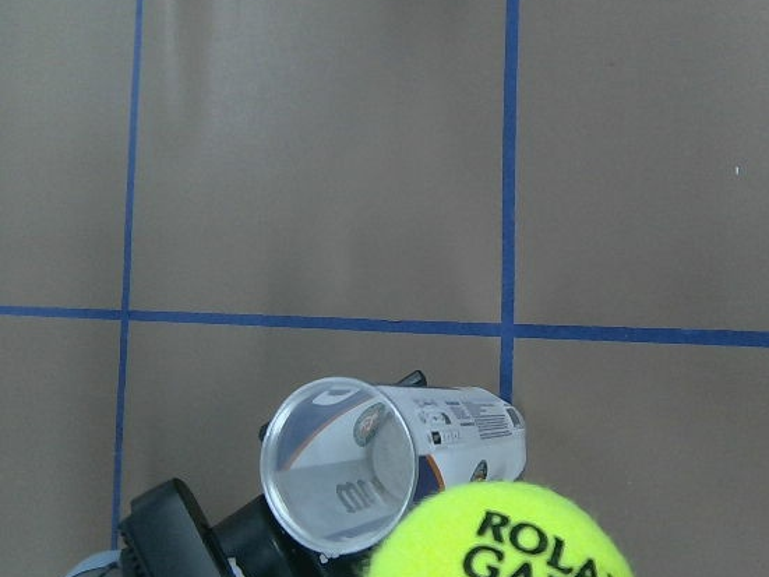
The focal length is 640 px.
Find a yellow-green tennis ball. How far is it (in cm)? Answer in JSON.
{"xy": [497, 565], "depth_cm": 13.4}
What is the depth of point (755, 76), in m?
0.41
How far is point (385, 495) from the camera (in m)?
0.36
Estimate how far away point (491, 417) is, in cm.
39.1
